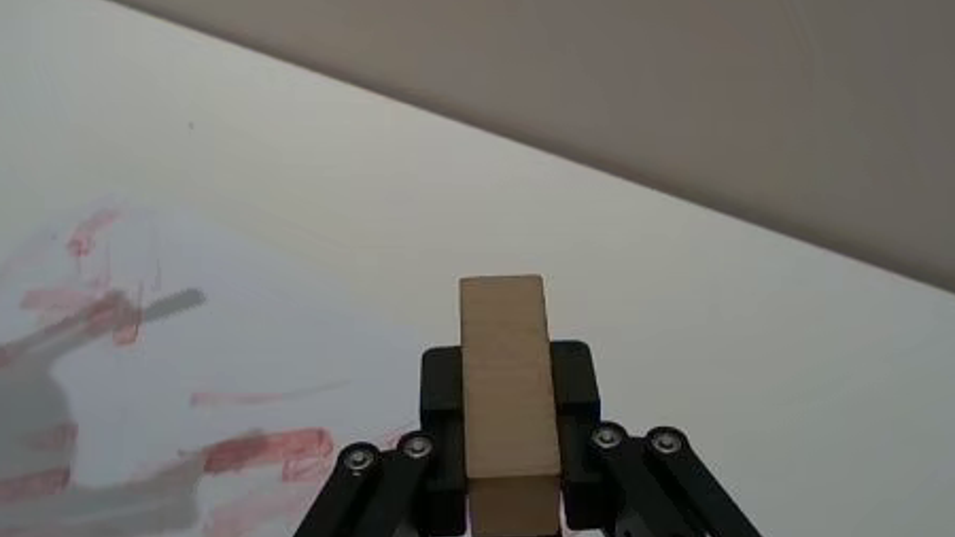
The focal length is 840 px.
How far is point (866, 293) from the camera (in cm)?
34.9
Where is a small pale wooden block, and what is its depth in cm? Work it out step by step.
Pixel: (508, 355)
Opposite edges: (465, 408), (552, 405)
Apparent size = sqrt((552 - 465)**2 + (408 - 405)**2) = 87 px
True size ~ 1.6 cm
Distance = focal length * true size / apparent size = 840 * 1.6 / 87 = 15.4 cm
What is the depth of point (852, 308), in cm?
34.1
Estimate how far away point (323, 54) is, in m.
0.509
